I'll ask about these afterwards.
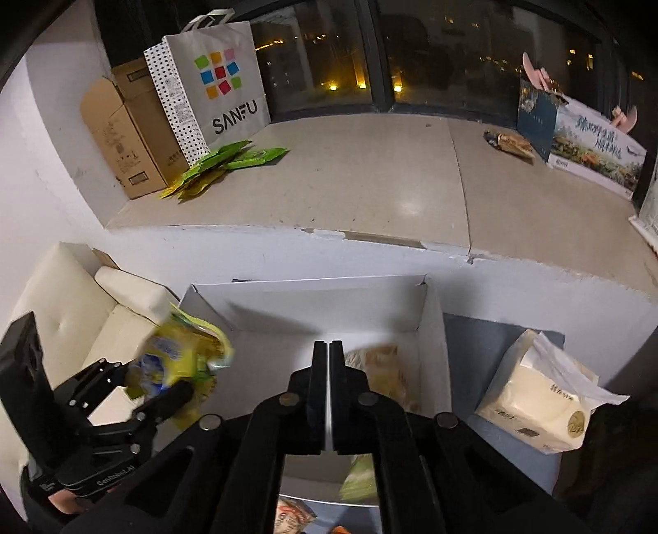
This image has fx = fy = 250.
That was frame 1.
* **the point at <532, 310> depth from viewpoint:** 25 centimeters
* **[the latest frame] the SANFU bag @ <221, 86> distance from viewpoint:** 48 centimeters
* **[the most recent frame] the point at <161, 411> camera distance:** 13 centimeters
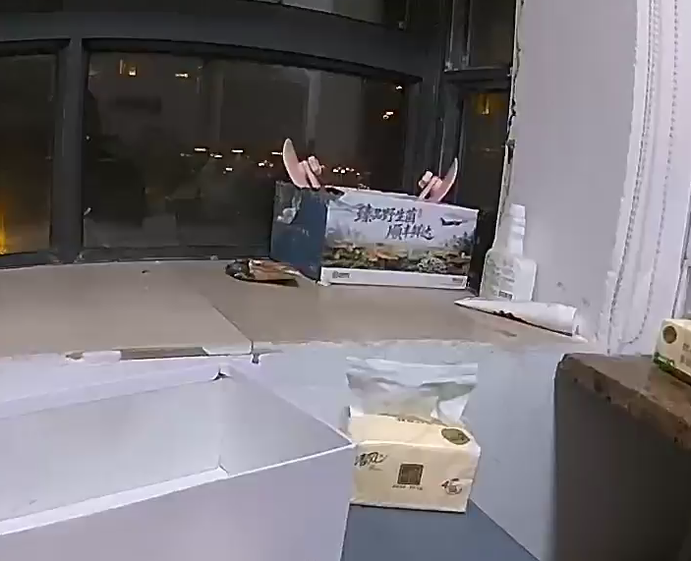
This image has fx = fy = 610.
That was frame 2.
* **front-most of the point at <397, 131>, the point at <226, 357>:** the point at <226, 357>
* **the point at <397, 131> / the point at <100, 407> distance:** 97 centimeters
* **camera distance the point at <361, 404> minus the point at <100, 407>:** 9 centimeters
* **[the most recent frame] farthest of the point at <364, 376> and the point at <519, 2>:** the point at <519, 2>
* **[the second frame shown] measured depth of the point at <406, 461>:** 55 centimeters
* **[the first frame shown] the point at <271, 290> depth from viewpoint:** 27 centimeters
